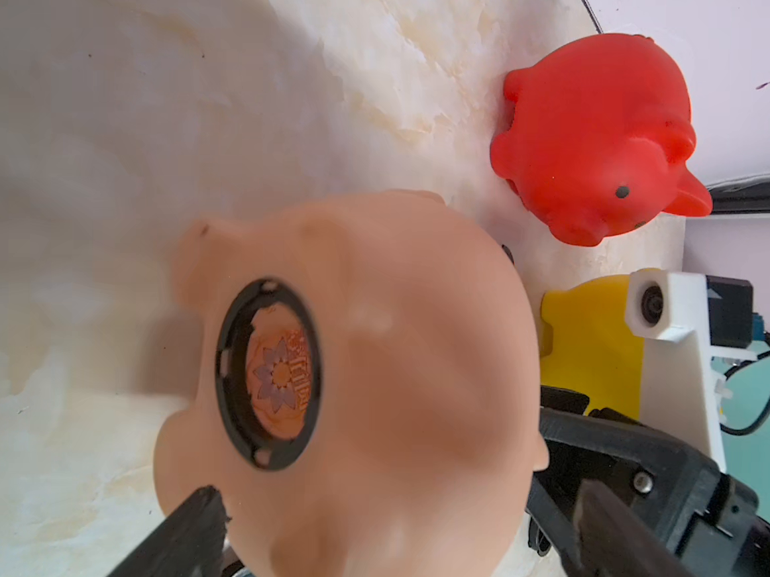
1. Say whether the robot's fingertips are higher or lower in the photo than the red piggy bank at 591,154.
lower
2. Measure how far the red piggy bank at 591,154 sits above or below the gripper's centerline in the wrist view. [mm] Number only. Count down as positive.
-28
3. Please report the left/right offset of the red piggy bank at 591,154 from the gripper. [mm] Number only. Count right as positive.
106
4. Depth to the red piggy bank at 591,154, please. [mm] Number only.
240
